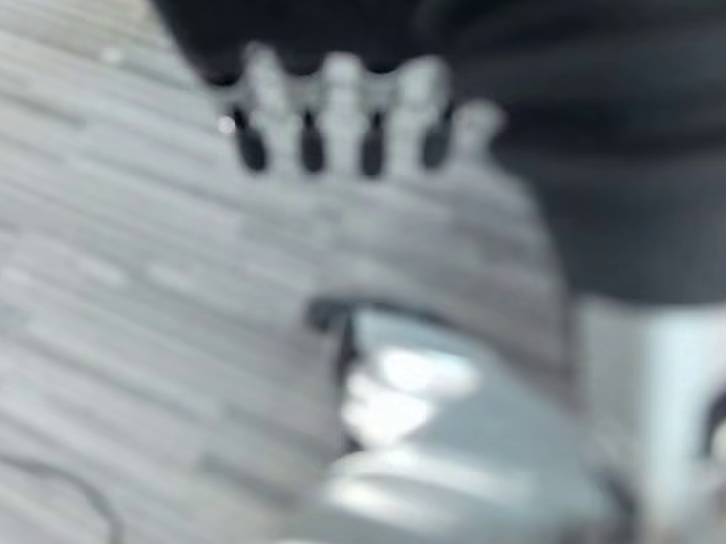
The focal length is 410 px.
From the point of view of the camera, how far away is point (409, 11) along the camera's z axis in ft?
0.26

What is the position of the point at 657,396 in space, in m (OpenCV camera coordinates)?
(0.097, 0.041, 0.137)

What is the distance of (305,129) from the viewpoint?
136 millimetres

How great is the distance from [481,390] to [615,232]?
0.15 m

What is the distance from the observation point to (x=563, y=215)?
0.319 feet

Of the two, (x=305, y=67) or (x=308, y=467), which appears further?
(x=308, y=467)

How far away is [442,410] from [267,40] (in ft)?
0.67

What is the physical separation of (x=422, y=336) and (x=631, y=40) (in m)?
0.21

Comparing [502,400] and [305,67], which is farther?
[502,400]

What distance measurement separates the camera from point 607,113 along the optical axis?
9.5cm

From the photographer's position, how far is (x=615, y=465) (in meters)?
0.17

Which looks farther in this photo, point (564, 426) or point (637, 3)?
point (564, 426)

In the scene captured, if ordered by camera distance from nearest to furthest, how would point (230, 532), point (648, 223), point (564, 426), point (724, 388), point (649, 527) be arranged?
point (648, 223), point (724, 388), point (649, 527), point (564, 426), point (230, 532)

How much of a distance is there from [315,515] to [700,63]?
183 mm

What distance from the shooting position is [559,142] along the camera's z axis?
10.1cm

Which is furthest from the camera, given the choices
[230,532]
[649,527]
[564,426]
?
[230,532]

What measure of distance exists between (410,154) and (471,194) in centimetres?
9.6

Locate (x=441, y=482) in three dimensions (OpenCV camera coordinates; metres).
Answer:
(0.037, 0.098, 0.188)

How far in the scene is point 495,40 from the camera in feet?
0.25

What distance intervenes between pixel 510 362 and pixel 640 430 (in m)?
0.35

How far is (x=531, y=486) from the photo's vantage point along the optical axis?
0.19 m

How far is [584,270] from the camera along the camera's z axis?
119 millimetres

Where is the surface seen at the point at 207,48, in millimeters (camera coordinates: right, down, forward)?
(-33, -47, 91)
